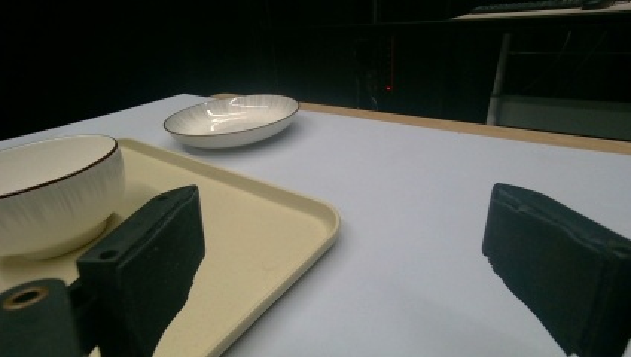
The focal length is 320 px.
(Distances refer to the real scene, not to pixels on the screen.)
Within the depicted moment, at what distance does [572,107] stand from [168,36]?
1.620m

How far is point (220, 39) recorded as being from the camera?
46.85 inches

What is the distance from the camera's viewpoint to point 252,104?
50.7cm

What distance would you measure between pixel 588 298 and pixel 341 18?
1.726m

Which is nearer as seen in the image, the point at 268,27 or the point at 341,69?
the point at 268,27

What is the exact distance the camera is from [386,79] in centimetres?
182.4

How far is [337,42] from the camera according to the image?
63.13 inches

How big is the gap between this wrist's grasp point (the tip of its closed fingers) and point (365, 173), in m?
0.212

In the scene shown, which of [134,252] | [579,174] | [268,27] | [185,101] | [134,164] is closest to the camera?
[134,252]

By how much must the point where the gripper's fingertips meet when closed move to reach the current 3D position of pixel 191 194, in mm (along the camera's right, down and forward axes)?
(-42, -2, -26)

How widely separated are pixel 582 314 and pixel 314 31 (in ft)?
5.229

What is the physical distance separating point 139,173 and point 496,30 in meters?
1.141

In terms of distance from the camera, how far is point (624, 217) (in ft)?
0.757

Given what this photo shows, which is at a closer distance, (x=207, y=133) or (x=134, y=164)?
(x=134, y=164)

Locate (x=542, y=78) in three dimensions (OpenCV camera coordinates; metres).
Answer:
(1.080, -0.475, 1.523)

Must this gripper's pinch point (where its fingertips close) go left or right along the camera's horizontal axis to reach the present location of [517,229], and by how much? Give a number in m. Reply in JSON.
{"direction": "right", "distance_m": 0.042}

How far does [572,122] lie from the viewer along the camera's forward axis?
1410 mm

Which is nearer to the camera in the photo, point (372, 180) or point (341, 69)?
point (372, 180)

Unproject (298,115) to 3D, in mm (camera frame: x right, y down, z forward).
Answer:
(-26, -97, 502)

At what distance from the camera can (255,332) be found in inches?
6.69

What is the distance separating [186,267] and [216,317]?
0.113m

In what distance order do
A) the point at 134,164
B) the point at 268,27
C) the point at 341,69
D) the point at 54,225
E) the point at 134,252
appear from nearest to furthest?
the point at 134,252, the point at 54,225, the point at 134,164, the point at 268,27, the point at 341,69

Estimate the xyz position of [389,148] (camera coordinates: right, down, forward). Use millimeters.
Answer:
(85, -34, 369)

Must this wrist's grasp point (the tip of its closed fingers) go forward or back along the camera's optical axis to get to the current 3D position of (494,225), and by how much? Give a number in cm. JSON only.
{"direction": "back", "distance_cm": 2.3}

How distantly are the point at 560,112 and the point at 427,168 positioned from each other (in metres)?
1.501

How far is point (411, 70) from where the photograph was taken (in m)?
1.721

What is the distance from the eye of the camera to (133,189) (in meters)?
0.319
